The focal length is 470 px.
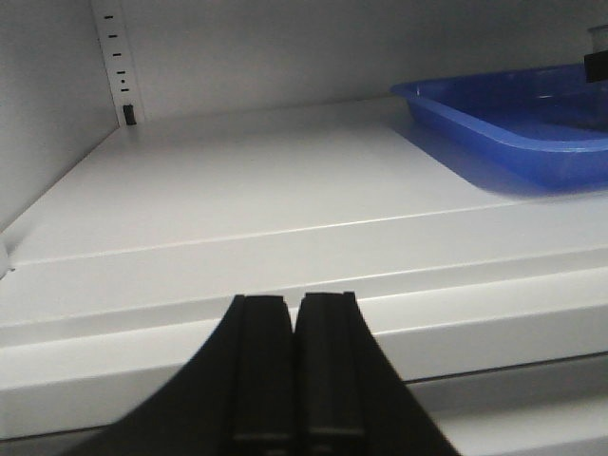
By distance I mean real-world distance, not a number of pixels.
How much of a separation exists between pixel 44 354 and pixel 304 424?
0.488 ft

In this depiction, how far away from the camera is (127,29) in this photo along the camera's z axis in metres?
0.53

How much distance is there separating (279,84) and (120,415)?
0.46 metres

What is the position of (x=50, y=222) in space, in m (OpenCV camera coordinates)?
(-0.150, 0.010, 0.292)

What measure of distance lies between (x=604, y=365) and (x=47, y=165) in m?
0.37

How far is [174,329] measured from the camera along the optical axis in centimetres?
19.1

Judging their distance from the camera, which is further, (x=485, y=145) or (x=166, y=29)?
(x=166, y=29)

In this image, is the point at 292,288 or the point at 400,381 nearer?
the point at 400,381

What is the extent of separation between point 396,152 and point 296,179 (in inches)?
3.33

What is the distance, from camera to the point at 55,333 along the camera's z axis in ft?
0.63

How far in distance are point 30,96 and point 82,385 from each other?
25.3 cm

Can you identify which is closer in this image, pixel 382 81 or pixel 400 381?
pixel 400 381

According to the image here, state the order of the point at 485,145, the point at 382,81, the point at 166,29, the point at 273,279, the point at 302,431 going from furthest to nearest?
the point at 382,81, the point at 166,29, the point at 485,145, the point at 273,279, the point at 302,431

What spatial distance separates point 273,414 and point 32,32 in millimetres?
382

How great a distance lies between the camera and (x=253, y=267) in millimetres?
219

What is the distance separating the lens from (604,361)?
0.20 metres

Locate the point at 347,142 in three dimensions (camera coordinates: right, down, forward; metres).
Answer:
(0.046, -0.056, 0.403)

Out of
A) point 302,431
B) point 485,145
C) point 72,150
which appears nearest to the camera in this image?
point 302,431

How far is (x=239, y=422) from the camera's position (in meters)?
0.07

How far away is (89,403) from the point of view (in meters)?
0.17

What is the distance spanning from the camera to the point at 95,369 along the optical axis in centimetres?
17.5

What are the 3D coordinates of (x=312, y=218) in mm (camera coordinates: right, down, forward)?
(10, 7, 263)

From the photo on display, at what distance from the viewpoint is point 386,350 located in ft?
0.59
